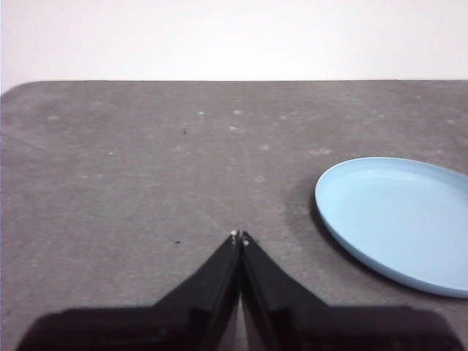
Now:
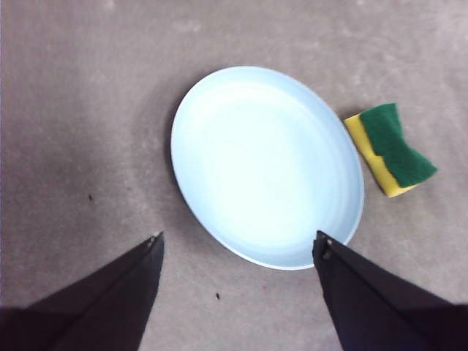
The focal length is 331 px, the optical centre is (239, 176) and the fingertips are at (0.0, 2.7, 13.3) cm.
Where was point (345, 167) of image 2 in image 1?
out of view
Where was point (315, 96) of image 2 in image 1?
[455, 173]
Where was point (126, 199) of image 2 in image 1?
[284, 244]
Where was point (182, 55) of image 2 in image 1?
[318, 165]
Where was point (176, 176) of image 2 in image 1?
[327, 225]
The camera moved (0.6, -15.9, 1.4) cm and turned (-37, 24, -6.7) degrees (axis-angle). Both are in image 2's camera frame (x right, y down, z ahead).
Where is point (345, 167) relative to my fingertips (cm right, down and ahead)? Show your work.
Same point in image 1: out of view, so can't triangulate
Depth by eye ≈ 34.8 cm
Right of the camera = (x - centre x) · depth / focal length = (345 - 239) · 34.8 / 331 = 11.1 cm
Down from the camera = (y - centre y) · depth / focal length = (167 - 176) · 34.8 / 331 = -0.9 cm
From the fingertips = (right, down, depth) - fingertips = (11.1, -0.9, 34.8) - (0.0, 2.7, 13.3) = (11.1, -3.6, 21.5) cm
Would closing now pinch that exact spot? no
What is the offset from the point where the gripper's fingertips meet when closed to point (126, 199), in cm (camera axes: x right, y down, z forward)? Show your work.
Same point in image 1: (284, 244)
Lens distortion: small
Without the rotation = (284, 244) rotated by (37, -24, 6.7) degrees = (140, 10)
Shift in y = 10 - 199 = -189 px
Pixels from centre = 10 - 176 = -166 px
Depth = (focal length · move down - pixels from centre · move ahead) / shift = (331 · (-15.9) - (-166) · 1.4) / (-189) = (-5262.9 - (-232.4)) / (-189) = -5030.5 / (-189) = 26.6 cm
Right of the camera = (x - centre x) · depth / focal length = (126 - 239) · 26.6 / 331 = -9.1 cm
Down from the camera = (y - centre y) · depth / focal length = (199 - 176) · 26.6 / 331 = 1.8 cm
From the fingertips = (right, down, depth) - fingertips = (-9.1, 1.8, 26.6) - (0.0, 2.7, 13.3) = (-9.1, -0.9, 13.3) cm
Would closing now pinch that exact spot? no
